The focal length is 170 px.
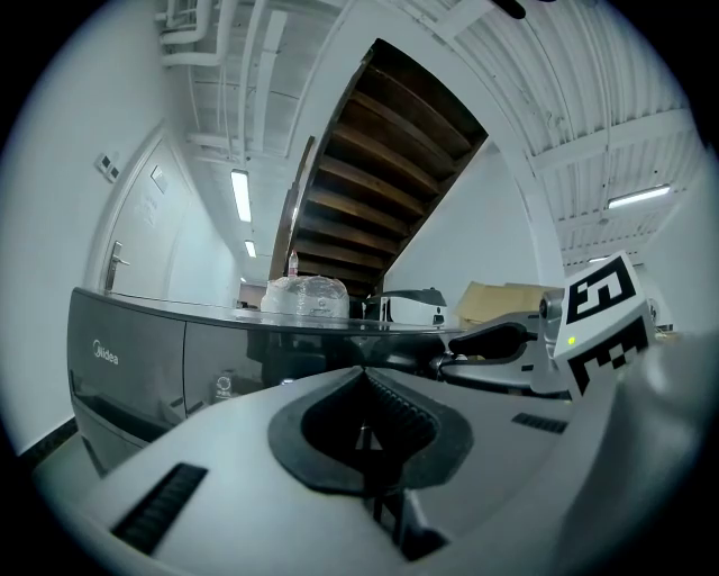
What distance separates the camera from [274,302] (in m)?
0.938

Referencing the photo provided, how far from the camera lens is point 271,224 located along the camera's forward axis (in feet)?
9.844

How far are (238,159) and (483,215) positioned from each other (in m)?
2.485

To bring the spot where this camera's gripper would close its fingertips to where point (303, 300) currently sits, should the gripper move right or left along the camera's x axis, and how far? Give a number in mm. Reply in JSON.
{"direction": "left", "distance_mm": 344}

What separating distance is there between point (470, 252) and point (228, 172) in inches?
117.78

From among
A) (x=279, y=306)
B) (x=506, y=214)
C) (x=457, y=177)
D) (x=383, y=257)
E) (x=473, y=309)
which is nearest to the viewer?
(x=473, y=309)

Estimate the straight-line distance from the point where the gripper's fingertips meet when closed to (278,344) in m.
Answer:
0.072

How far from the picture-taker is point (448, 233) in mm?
1542

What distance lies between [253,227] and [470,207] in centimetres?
369.6

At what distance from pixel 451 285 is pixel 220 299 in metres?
4.157

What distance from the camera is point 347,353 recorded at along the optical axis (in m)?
0.134

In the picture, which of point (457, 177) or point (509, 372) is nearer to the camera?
point (509, 372)

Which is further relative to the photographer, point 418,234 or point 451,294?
point 418,234

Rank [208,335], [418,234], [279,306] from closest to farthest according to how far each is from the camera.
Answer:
[208,335] → [279,306] → [418,234]

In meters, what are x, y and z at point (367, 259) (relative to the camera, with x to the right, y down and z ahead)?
(0.091, -0.321, 2.065)

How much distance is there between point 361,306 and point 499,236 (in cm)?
144.9

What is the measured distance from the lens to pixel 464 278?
137.7 centimetres

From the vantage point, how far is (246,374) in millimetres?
104

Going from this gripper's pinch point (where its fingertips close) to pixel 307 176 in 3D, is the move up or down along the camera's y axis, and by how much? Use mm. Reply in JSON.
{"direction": "up", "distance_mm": 922}

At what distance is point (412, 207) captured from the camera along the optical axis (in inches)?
61.67

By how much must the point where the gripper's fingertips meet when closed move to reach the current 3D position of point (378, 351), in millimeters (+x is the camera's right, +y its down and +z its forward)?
(7, 5, 33)

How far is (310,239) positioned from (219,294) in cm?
278.9

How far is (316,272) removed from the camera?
1.936m

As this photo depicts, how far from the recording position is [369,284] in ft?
7.784

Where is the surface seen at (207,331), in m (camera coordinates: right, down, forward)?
(-0.114, 0.034, 0.098)

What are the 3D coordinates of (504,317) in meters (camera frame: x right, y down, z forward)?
(0.172, 0.039, 0.164)

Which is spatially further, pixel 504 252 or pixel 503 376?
pixel 504 252
